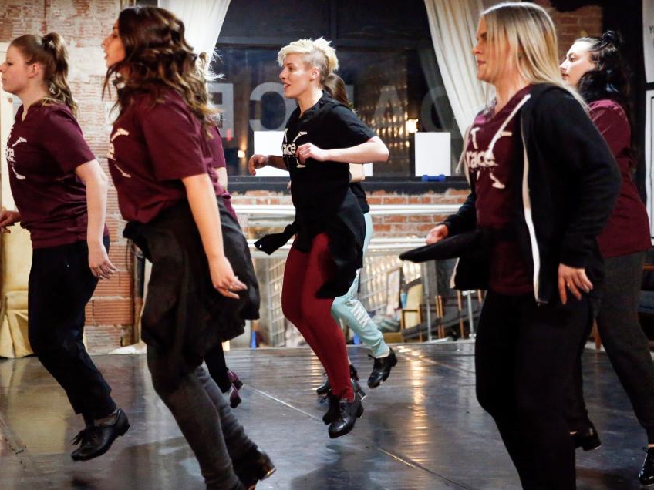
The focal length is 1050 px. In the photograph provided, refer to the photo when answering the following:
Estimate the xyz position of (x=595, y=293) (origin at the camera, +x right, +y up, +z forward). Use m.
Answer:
(0.69, -0.13, 2.68)

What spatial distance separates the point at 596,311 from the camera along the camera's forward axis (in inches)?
106

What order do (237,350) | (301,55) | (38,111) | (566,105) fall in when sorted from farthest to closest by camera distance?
(237,350), (301,55), (38,111), (566,105)

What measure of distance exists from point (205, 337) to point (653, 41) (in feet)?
20.9

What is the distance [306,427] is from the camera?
4501 millimetres

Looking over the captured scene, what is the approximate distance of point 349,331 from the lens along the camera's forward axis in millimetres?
8124

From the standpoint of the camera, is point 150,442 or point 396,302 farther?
point 396,302

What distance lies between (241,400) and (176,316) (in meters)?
2.47

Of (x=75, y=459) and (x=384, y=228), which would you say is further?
(x=384, y=228)

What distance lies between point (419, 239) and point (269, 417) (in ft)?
12.4

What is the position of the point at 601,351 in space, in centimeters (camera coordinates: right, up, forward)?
(188, -73, 715)

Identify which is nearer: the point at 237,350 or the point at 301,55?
the point at 301,55

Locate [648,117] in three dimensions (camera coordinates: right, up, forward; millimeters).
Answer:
(2539, 1006, 8230)

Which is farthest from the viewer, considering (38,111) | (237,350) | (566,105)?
(237,350)

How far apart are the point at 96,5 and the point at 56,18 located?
305mm

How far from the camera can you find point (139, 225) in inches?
109

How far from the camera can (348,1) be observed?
8475 millimetres

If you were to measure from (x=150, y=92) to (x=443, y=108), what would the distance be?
619 cm

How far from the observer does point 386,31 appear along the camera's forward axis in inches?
336

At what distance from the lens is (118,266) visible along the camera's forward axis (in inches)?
308

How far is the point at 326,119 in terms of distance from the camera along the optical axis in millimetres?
4281

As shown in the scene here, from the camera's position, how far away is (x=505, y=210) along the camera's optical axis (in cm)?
268

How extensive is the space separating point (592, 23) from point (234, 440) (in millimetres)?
6695
